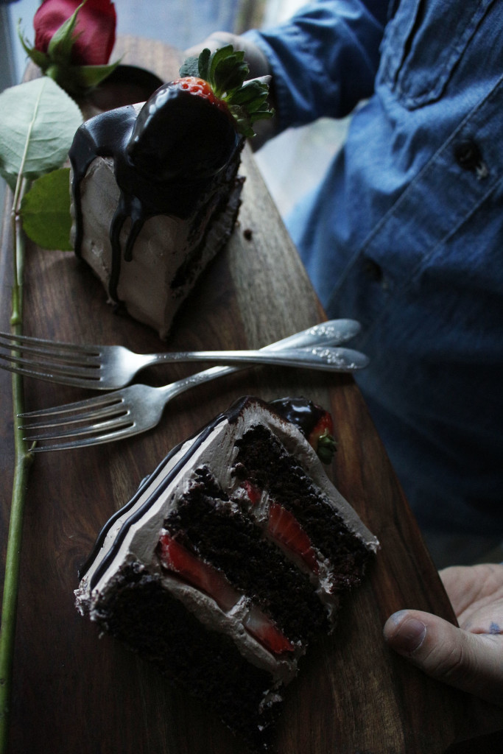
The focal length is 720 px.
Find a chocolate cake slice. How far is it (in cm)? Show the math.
Pixel: (164, 183)
Endpoints: (113, 303), (223, 48)
Span in the image = sqrt((223 - 113)^2 + (303 - 48)^2) = 278 px
True span: about 12.9 cm
Distance = focal length * true span / span in the image = 720 * 12.9 / 278 = 33.4 cm
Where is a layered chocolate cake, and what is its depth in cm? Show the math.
Pixel: (229, 560)
Endpoints: (187, 690), (286, 400)
Span in the image = sqrt((286 - 187)^2 + (690 - 400)^2) = 306 px
True span: about 13.8 cm
Distance = focal length * true span / span in the image = 720 * 13.8 / 306 = 32.5 cm
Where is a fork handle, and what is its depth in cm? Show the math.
Pixel: (278, 358)
Endpoints: (156, 355), (367, 359)
Span in the image = sqrt((367 - 156)^2 + (359 - 355)^2) = 211 px
True span: about 11.6 cm
Distance = focal length * true span / span in the image = 720 * 11.6 / 211 = 39.6 cm
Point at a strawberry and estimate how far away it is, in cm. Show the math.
Pixel: (192, 128)
Endpoints: (136, 196), (245, 63)
Span in the image = sqrt((245 - 136)^2 + (196 - 63)^2) = 172 px
True span: about 7.3 cm
Distance = focal length * true span / span in the image = 720 * 7.3 / 172 = 30.6 cm
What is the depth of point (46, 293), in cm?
39.1
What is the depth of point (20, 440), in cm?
34.1
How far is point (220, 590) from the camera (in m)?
0.32
